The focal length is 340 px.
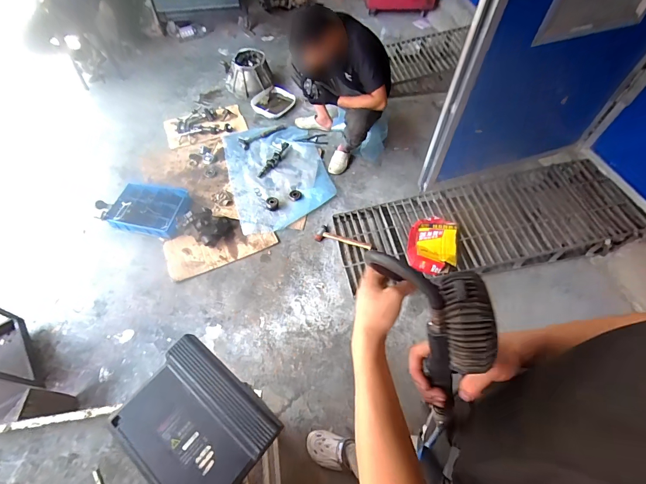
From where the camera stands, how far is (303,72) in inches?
62.09

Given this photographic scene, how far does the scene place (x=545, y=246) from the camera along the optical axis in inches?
52.31

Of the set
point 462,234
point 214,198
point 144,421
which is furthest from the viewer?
point 214,198

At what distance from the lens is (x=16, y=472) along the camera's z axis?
59.0 centimetres

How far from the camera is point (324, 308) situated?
143.4cm

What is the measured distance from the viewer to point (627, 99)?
1.124 m

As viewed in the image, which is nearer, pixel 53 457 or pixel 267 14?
pixel 53 457

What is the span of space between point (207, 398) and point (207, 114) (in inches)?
61.96

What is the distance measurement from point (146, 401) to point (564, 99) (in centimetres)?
144.2

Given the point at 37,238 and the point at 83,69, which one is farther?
the point at 83,69

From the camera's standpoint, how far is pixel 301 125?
1.761m

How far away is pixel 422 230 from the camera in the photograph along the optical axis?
4.834 feet

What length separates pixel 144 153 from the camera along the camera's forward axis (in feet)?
5.439

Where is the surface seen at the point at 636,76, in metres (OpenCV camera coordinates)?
(0.988, -0.521, 1.057)

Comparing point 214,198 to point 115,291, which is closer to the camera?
point 115,291

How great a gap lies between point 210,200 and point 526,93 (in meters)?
1.351

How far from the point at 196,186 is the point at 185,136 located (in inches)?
10.93

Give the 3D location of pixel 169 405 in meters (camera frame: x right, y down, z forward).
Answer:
(-0.275, 0.295, 0.602)

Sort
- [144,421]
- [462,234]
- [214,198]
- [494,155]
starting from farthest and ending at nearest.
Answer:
1. [214,198]
2. [462,234]
3. [494,155]
4. [144,421]

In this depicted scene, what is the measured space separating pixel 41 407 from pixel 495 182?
1854 millimetres

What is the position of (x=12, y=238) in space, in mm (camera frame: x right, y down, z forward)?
(-1382, -17, 1493)

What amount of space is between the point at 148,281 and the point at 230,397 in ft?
3.372

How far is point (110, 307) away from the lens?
1381 mm
